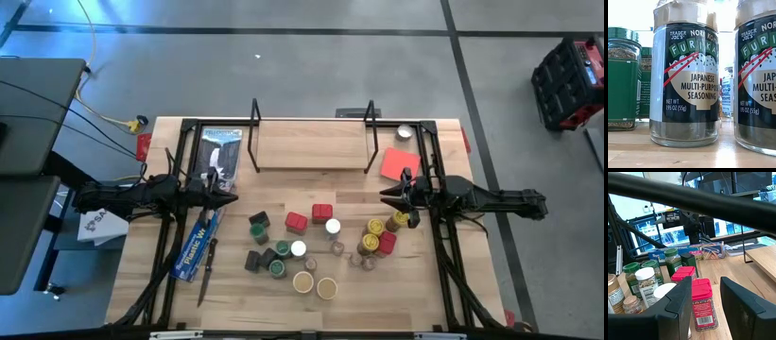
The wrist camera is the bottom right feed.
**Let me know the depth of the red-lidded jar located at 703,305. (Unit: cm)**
About 27.3 cm

